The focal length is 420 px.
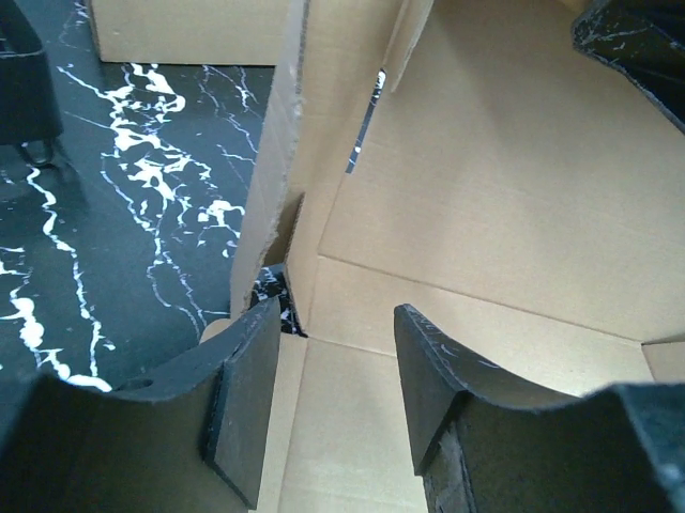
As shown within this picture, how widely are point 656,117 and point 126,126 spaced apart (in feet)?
1.04

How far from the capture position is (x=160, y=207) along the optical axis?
26.0 centimetres

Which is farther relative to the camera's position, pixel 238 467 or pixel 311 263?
pixel 311 263

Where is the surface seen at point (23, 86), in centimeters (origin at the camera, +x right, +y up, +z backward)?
(-16.5, 9.0, -21.2)

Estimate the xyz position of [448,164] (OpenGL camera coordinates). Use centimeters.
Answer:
(5.8, 5.4, -23.2)

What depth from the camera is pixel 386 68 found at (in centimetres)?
20.5

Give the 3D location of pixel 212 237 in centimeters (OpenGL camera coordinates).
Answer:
(-8.2, 1.4, -25.9)

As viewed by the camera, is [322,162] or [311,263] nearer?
[322,162]

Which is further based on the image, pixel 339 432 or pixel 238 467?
pixel 339 432

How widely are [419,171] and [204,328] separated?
0.15 m

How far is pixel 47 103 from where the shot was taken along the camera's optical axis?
0.23 meters

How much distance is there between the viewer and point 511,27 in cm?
18.3

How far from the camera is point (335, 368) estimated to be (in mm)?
233

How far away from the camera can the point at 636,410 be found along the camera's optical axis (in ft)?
0.11

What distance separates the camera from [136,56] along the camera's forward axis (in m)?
0.33

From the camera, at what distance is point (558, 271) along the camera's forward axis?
27.5 centimetres

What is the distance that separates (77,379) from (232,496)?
14.1 cm

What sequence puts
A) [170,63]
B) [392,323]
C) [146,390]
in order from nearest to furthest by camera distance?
[146,390], [392,323], [170,63]

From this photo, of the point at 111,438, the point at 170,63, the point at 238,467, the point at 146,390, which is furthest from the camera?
the point at 170,63

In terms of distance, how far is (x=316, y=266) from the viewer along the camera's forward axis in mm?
269

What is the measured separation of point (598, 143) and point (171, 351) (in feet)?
0.80

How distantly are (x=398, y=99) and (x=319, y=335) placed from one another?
136 millimetres

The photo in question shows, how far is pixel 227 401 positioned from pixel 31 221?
21.8cm
